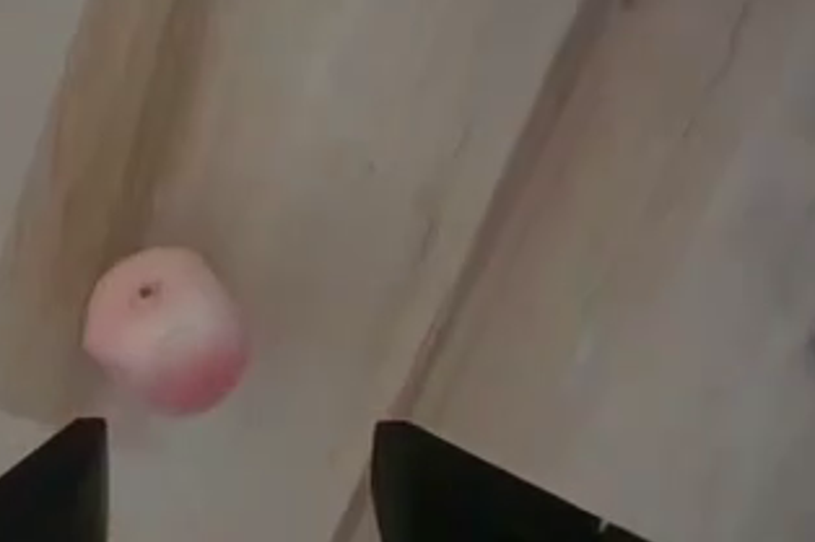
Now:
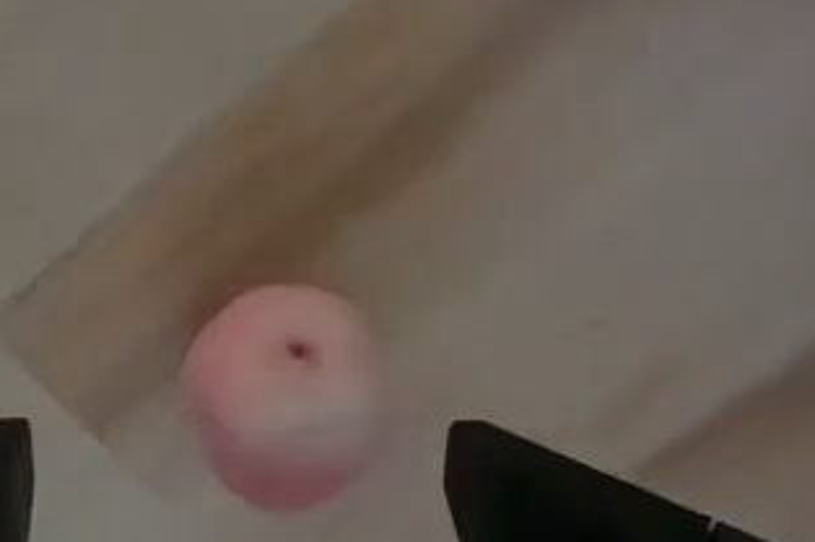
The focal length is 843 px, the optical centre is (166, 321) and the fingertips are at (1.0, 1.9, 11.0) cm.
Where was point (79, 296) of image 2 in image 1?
[10, 338]
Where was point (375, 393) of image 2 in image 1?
[222, 296]
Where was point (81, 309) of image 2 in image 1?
[16, 346]
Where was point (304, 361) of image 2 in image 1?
[154, 295]
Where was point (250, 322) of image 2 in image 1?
[116, 291]
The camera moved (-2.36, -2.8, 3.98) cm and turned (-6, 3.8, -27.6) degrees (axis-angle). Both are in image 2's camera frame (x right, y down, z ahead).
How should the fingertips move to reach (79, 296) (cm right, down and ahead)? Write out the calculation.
Same point in image 1: (10, 338)
Lens distortion: small
With the camera's turn undone = (10, 338) rotated by (6, -3.8, 27.6) degrees = (-17, 163)
Disparity in y = 163 − 296 = -133 px
Pixels from centre = 163 − 321 = -158 px
Depth = (focal length × move down − pixels from centre × move ahead) / disparity = (843 × (-2.8) − (-158) × 3.98) / (-133) = (-2360.4 − (-628.84)) / (-133) = -1731.56 / (-133) = 13.0 cm
Right of the camera = (x − centre x) × depth / focal length = (79 − 166) × 13.0 / 843 = -1.3 cm
Down from the camera = (y − centre y) × depth / focal length = (296 − 321) × 13.0 / 843 = -0.4 cm
From the fingertips = (right, down, depth) − fingertips = (-1.3, -0.4, 13.0) − (1.0, 1.9, 11.0) = (-2.3, -2.3, 2.0) cm
Between the fingers? no
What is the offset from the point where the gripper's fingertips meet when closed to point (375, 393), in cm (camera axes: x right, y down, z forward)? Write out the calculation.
Same point in image 1: (222, 296)
Lens distortion: small
With the camera's turn undone = (222, 296) rotated by (6, -3.8, 27.6) degrees = (194, 226)
Disparity in x = 194 − 375 = -181 px
Pixels from centre = 194 − 166 = 28 px
Depth = (focal length × move right − pixels from centre × move ahead) / disparity = (843 × (-2.36) − 28 × 3.98) / (-181) = (-1989.48 − 111.44) / (-181) = -2100.92 / (-181) = 11.6 cm
Right of the camera = (x − centre x) × depth / focal length = (375 − 166) × 11.6 / 843 = 2.9 cm
Down from the camera = (y − centre y) × depth / focal length = (393 − 321) × 11.6 / 843 = 1.0 cm
From the fingertips = (right, down, depth) − fingertips = (2.9, 1.0, 11.6) − (1.0, 1.9, 11.0) = (1.9, -0.9, 0.6) cm
Between the fingers? maybe
